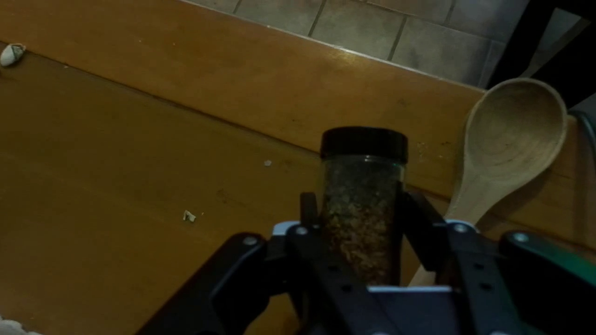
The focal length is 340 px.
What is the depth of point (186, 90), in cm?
24.4
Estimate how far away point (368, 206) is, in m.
0.156
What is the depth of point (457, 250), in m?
0.105
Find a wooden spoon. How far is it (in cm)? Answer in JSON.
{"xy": [516, 126], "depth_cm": 21.5}
